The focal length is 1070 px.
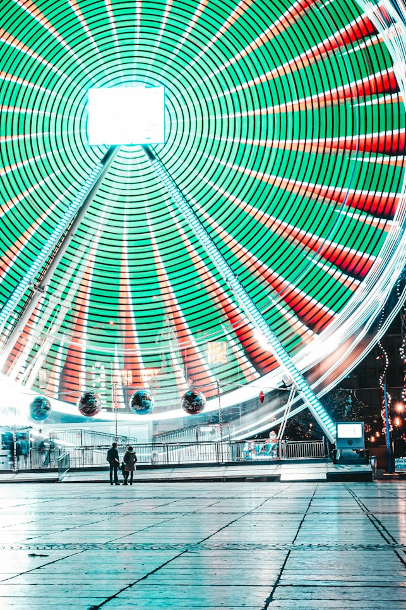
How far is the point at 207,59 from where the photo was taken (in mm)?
40939

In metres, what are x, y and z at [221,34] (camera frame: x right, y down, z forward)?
(0.69, -10.20, 40.62)

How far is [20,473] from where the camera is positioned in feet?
131

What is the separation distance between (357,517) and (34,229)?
2845 cm

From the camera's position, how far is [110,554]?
9.51 meters

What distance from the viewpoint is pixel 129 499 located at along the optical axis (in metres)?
21.2

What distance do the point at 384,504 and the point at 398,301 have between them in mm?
18524

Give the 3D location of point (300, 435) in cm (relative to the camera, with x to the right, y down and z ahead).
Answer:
(646, 866, 7199)

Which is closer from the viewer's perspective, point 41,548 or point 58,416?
point 41,548

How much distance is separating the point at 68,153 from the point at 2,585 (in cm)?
3571

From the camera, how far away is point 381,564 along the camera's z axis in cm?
840

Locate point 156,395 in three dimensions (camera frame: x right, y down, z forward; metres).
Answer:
(-1.89, 3.70, 44.03)

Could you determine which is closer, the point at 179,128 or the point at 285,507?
the point at 285,507

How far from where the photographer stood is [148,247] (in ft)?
140

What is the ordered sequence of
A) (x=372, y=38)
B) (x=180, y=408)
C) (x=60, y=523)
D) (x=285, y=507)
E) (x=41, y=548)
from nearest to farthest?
(x=41, y=548)
(x=60, y=523)
(x=285, y=507)
(x=372, y=38)
(x=180, y=408)

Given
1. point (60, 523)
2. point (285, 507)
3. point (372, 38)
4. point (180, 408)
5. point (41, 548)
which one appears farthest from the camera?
point (180, 408)

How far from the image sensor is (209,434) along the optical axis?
43330 millimetres

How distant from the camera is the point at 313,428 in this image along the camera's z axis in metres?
76.3

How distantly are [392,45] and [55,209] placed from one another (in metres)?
14.1

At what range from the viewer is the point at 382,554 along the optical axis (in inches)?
364

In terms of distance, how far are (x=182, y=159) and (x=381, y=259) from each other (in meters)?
9.53

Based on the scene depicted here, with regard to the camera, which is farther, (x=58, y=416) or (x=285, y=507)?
(x=58, y=416)

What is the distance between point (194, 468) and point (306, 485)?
10471 mm
